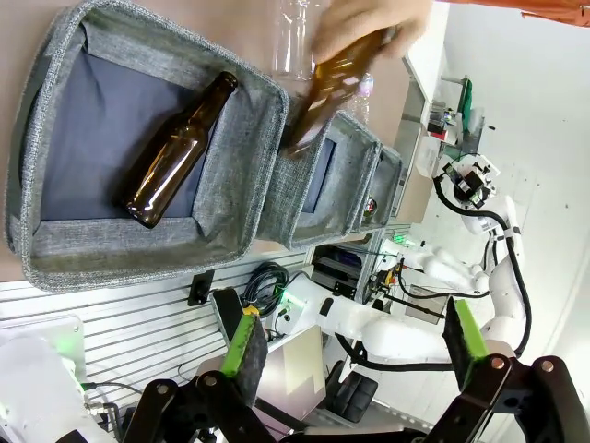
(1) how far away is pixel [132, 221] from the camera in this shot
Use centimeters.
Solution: About 34.5 cm.
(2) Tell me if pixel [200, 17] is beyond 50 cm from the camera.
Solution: No.
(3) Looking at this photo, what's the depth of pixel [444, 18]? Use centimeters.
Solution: I'd estimate 133.1 cm.
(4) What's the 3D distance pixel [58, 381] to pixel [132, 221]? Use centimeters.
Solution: About 27.7 cm, straight-line.
